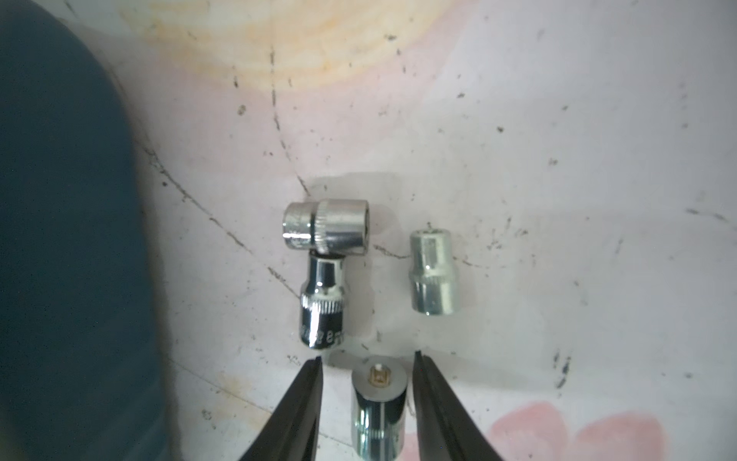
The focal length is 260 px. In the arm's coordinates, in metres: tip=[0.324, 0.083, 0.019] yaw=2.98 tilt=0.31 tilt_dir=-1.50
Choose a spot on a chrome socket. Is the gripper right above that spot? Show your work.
Chrome socket: at (379, 408)
Where the gripper would land: (366, 373)
Gap right in the picture: about 0.006 m
Gap up in the picture: about -0.003 m
Picture right, in the arm's axes = (cos(yaw), sin(yaw)) = (cos(2.98), sin(2.98)) = (-0.987, 0.161)
Picture up, in the arm's axes = (-sin(yaw), cos(yaw)) = (-0.161, -0.987)
Move = gap right * picture right + gap up * picture up = 0.006 * (-0.987, 0.161) + (-0.003) * (-0.161, -0.987) = (-0.005, 0.004) m
New position = tip + move = (0.324, 0.083) + (-0.005, 0.004) = (0.319, 0.087) m
Distance to move = sqrt((-0.005)^2 + 0.004^2) = 0.006 m
Lined up (within 0.02 m)? 0.006 < 0.02, so yes
